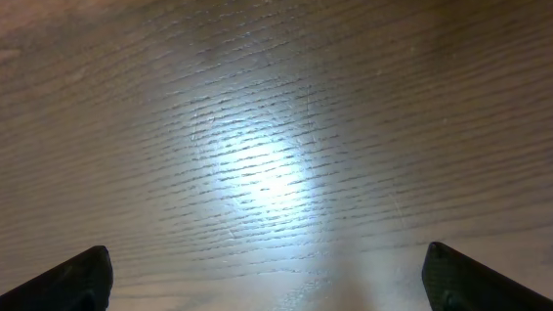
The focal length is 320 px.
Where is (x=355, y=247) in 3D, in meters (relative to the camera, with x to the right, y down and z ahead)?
(0.047, 0.056, 0.193)

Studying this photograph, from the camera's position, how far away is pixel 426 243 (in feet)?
0.62

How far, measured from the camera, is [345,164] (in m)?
0.17

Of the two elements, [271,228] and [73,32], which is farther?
[271,228]

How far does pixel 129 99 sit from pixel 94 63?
0.02 metres

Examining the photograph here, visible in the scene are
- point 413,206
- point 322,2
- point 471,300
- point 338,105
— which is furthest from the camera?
point 413,206

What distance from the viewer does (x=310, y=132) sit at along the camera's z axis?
15.6 cm

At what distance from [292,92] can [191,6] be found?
0.185 ft

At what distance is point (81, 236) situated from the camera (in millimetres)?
200

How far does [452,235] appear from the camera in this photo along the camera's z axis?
0.604 ft

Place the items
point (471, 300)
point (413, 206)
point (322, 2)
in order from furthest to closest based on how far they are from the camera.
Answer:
1. point (413, 206)
2. point (322, 2)
3. point (471, 300)

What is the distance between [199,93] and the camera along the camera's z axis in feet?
0.49

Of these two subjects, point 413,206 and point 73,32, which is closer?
point 73,32

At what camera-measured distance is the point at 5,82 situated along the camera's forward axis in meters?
0.15

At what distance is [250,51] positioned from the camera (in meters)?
0.14

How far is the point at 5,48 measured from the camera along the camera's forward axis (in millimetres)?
142

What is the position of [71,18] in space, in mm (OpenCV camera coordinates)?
(-90, -60, 134)

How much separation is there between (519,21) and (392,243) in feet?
0.41

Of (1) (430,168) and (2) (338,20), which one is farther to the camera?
(1) (430,168)

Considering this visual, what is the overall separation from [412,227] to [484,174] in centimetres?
4.6

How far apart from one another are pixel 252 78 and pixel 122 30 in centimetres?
6.1

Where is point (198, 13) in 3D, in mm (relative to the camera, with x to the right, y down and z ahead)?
(-33, -60, 132)

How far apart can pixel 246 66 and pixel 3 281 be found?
0.25m
